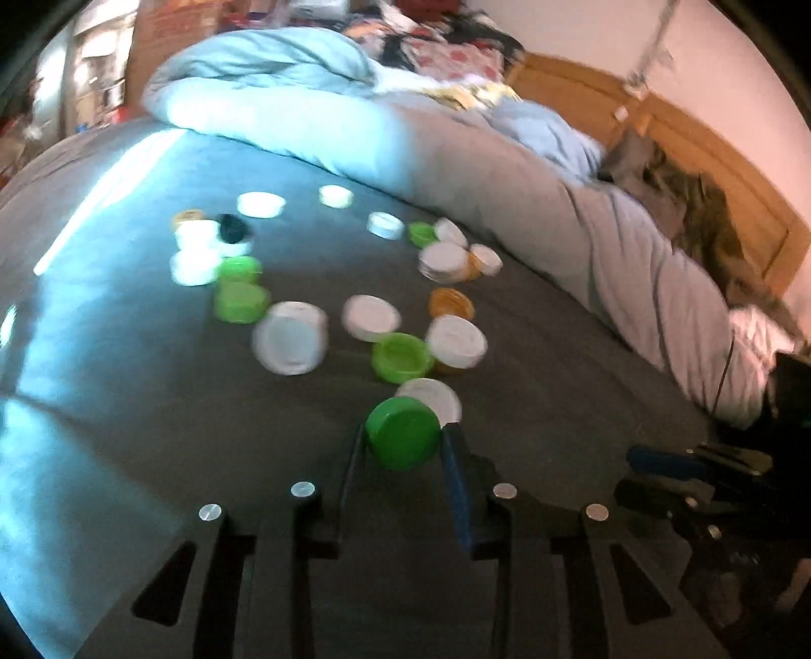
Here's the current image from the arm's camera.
- the white cap @ (x=370, y=319) aperture needed: 34 millimeters
- the white cap @ (x=370, y=319) depth: 181 millimeters
